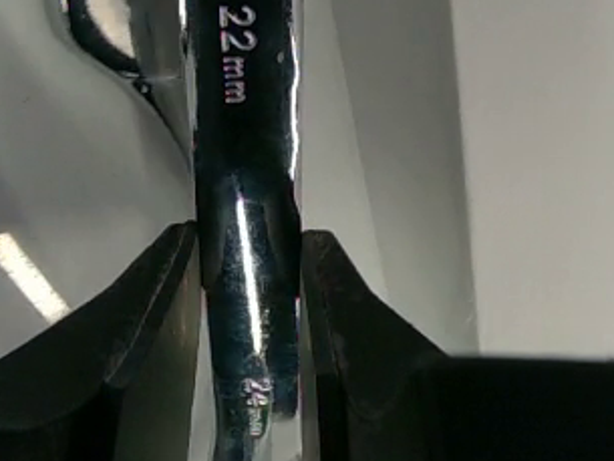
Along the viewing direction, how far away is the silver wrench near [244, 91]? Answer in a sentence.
From the viewpoint of this photo, the silver wrench near [244, 91] is 116 mm away.
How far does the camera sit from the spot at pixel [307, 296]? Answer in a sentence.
The spot at pixel [307, 296] is at a depth of 120 mm.
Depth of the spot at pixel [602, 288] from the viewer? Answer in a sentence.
Seen from the camera, the spot at pixel [602, 288] lies at a depth of 301 mm.
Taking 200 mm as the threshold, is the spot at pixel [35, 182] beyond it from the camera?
no
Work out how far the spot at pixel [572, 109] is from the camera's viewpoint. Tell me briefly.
The spot at pixel [572, 109] sits 229 mm from the camera.
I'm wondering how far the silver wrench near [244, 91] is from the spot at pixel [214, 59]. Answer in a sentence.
The vector from the spot at pixel [214, 59] to the silver wrench near [244, 91] has a length of 7 mm.
